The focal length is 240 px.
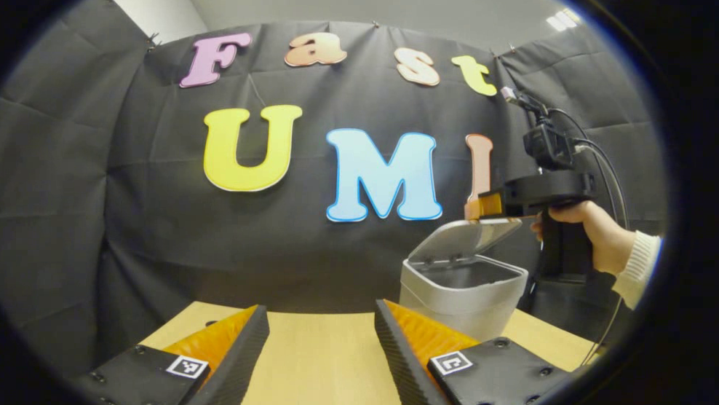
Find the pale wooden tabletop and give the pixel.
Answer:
(319, 380)

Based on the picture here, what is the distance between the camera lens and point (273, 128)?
0.684m

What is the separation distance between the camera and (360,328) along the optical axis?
2.088 ft

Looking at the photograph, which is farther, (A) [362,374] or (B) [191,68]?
(B) [191,68]

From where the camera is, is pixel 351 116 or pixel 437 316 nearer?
pixel 437 316

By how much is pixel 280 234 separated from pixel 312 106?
496mm

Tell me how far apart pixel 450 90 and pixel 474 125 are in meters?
0.196

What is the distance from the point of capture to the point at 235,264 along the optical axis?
0.640 metres

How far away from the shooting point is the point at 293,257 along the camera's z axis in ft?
2.237

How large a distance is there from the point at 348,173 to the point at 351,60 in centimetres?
53.3

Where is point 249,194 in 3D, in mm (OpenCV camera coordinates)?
(-337, -28, 661)

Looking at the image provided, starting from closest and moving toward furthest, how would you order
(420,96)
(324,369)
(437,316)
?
(437,316)
(324,369)
(420,96)

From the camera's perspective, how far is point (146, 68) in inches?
22.39

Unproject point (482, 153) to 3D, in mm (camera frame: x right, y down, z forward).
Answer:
(510, -222, 842)

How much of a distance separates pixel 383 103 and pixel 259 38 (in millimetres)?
643

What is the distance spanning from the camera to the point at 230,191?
0.648m

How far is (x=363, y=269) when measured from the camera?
72.6 centimetres

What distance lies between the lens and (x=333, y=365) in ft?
1.417
